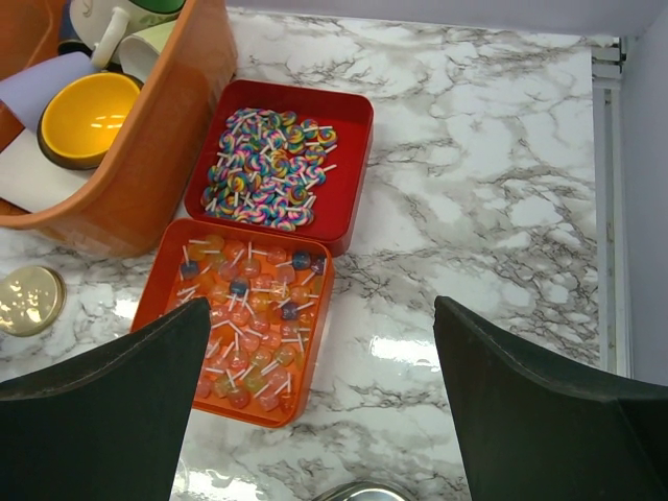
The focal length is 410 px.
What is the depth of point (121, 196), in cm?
37.9
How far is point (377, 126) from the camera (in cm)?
52.7
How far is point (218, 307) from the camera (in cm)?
45.9
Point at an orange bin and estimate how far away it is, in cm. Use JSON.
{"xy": [163, 294], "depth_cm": 45.4}
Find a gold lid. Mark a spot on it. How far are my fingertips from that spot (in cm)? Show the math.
Where the fingertips would meet: pixel (320, 307), depth: about 14.9 cm
Gold lid: pixel (33, 289), depth: about 48.2 cm
Ahead = object depth - fingertip depth = 48.2 - 14.9 = 33.3 cm
Right of the fingertips: about -35.5 cm
Down from the fingertips: about 2.4 cm
Total distance = sqrt(ahead^2 + right^2 + down^2) = sqrt(33.3^2 + (-35.5)^2 + 2.4^2) = 48.7 cm
